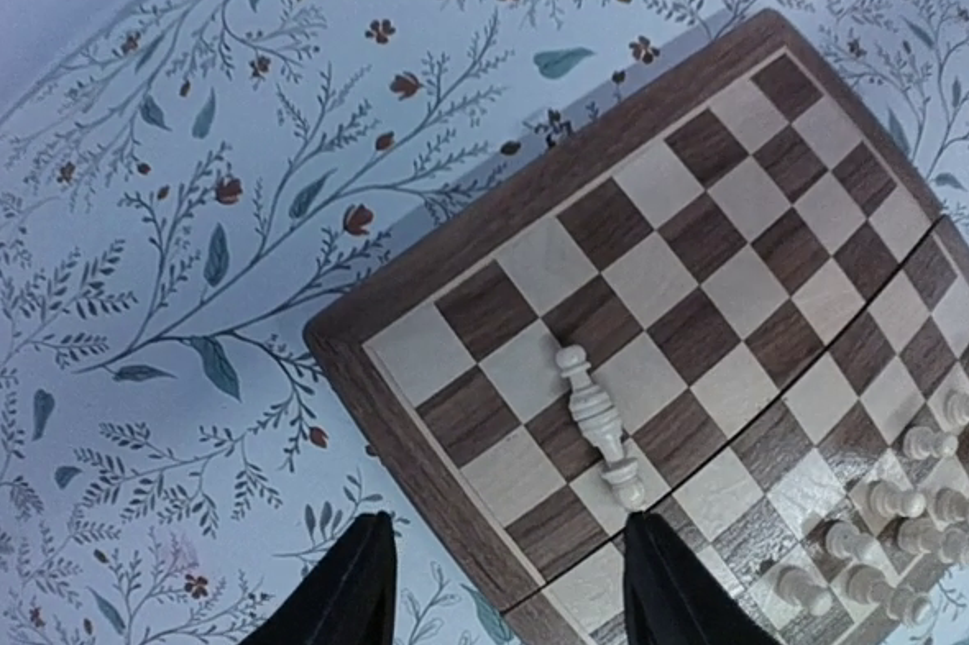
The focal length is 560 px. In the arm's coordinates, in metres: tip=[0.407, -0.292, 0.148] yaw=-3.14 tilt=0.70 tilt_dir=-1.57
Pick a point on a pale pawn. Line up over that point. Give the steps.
Pale pawn: at (886, 498)
Going straight down, the gripper lands at: (510, 467)
Offset right in the image ≈ 0.164 m
Offset up in the image ≈ -0.027 m
Image right, in the arm's axes = (cos(yaw), sin(yaw)) = (cos(-3.14), sin(-3.14)) = (-1.000, -0.002)
Image up, in the arm's axes = (-sin(yaw), cos(yaw)) = (0.002, -1.000)
Move = offset right · image right + offset up · image up = 0.164 · (-1.000, -0.002) + (-0.027) · (0.002, -1.000) = (-0.164, 0.027) m
Goal = tip + move = (0.407, -0.292) + (-0.164, 0.027) = (0.243, -0.265) m
Length of the move = √((-0.164)² + 0.027²) = 0.166 m
Lined up already (within 0.02 m)? 0.166 ≥ 0.02, so no
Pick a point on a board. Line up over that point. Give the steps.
Board: at (736, 251)
Going straight down, the gripper lands at: (510, 467)
Offset right in the image ≈ 0.097 m
Offset up in the image ≈ 0.086 m
Image right, in the arm's axes = (cos(yaw), sin(yaw)) = (cos(-3.14), sin(-3.14)) = (-1.000, -0.002)
Image up, in the arm's axes = (-sin(yaw), cos(yaw)) = (0.002, -1.000)
Move = offset right · image right + offset up · image up = 0.097 · (-1.000, -0.002) + 0.086 · (0.002, -1.000) = (-0.097, -0.086) m
Goal = tip + move = (0.407, -0.292) + (-0.097, -0.086) = (0.310, -0.378) m
Length of the move = √((-0.097)² + (-0.086)²) = 0.130 m
Lined up already (within 0.02 m)? 0.130 ≥ 0.02, so no
